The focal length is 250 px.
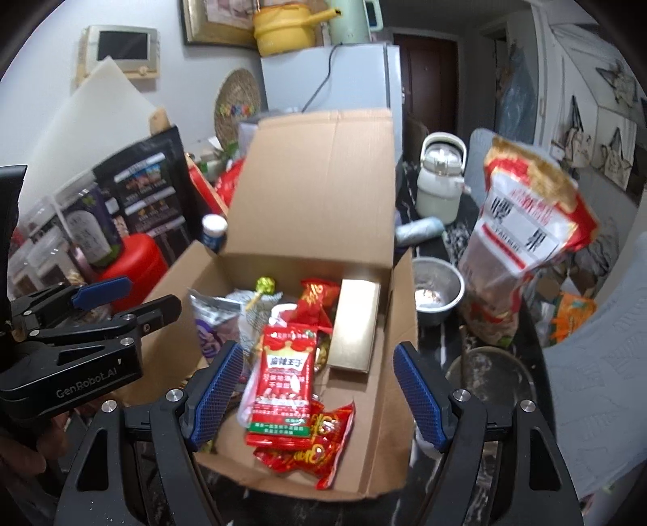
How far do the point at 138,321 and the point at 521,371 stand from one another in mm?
400

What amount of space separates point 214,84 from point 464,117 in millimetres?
3315

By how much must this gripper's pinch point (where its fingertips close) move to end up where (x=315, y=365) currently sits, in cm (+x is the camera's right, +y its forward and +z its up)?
(-0.5, 13.8, -6.3)

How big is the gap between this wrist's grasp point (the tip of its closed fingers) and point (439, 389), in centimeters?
6.7

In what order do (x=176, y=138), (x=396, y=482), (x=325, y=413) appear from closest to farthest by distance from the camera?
(x=396, y=482)
(x=325, y=413)
(x=176, y=138)

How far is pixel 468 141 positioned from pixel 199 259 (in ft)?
11.66

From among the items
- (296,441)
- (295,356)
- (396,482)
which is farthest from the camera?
(295,356)

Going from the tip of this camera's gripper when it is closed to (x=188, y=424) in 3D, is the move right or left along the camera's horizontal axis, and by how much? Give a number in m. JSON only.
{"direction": "left", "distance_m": 0.045}

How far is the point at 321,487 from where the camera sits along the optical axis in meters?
0.17

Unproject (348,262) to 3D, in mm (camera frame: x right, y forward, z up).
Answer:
(35, 285, 16)

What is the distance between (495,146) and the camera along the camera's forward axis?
217mm

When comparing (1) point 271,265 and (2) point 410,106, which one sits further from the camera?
(2) point 410,106

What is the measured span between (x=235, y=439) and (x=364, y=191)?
330 millimetres

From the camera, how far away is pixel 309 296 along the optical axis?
0.933 feet

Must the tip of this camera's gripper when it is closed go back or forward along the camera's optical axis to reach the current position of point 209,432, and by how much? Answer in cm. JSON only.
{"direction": "back", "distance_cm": 5.7}

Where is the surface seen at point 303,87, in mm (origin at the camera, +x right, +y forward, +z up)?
(-53, 712, 681)

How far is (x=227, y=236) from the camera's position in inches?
12.84

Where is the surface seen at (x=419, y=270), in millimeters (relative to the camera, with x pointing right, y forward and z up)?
(145, 338, 8)

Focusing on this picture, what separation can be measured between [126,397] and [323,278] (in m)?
0.27

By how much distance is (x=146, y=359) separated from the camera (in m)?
0.21

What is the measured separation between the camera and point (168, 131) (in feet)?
0.86

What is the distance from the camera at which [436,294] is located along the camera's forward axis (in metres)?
0.33

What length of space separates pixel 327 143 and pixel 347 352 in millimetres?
281

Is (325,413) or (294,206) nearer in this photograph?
(325,413)

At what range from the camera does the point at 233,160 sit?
0.51 m

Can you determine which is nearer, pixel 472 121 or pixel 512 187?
pixel 512 187

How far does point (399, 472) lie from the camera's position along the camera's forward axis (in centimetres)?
10.3
